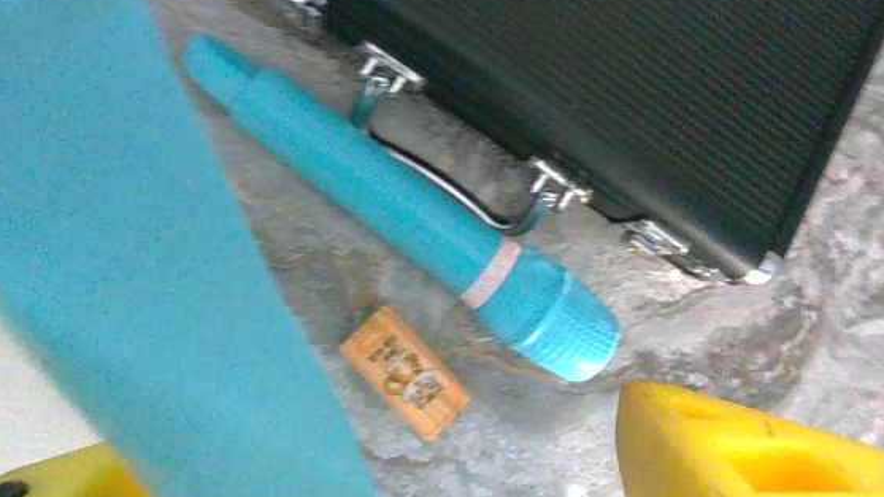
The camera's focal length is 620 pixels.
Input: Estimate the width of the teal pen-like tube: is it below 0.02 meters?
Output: no
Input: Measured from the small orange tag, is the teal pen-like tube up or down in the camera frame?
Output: up
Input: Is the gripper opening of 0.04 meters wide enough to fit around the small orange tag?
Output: yes
